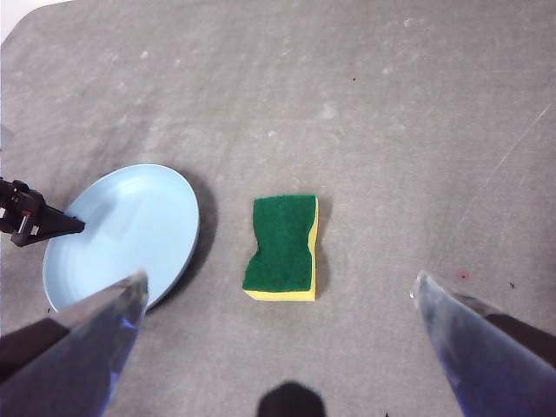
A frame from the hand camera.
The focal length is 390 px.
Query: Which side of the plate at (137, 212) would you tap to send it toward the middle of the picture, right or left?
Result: left
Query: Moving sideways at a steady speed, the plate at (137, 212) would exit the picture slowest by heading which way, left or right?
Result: right
